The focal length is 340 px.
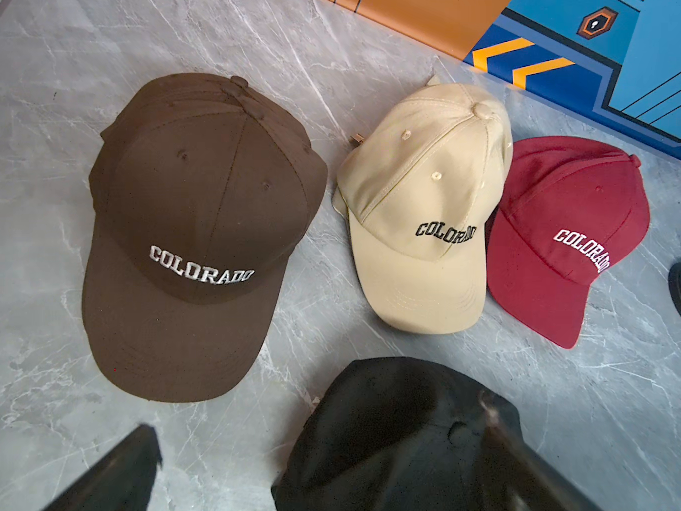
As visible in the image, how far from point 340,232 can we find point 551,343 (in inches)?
12.33

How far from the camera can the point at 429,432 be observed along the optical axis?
0.793 ft

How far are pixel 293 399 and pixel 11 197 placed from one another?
1.020 ft

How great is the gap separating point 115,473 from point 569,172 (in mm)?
485

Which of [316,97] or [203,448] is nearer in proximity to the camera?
[203,448]

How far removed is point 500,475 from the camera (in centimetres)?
9.1

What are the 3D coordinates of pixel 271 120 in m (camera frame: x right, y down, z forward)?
(-0.056, -0.101, 0.264)

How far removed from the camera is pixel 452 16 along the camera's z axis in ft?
1.730

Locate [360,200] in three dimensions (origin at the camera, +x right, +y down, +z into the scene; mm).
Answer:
(21, -55, 360)

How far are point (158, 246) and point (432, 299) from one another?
0.276 m

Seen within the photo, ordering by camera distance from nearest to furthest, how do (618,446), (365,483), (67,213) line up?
(365,483) < (67,213) < (618,446)

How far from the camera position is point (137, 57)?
36.6 centimetres

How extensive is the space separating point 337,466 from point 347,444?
1.6 centimetres

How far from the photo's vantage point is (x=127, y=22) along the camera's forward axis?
1.225 ft

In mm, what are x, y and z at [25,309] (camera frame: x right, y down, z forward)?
(-267, 43, 269)

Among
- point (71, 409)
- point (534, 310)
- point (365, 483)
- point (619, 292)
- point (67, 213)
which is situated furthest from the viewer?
point (619, 292)

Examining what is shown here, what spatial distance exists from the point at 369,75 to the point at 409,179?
0.779 ft

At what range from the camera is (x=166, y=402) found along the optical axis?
0.851 ft

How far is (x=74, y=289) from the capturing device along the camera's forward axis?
0.285 metres

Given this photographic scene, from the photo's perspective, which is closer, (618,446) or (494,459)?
(494,459)

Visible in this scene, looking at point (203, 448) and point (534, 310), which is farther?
point (534, 310)

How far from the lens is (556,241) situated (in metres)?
0.417

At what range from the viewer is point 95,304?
10.25 inches
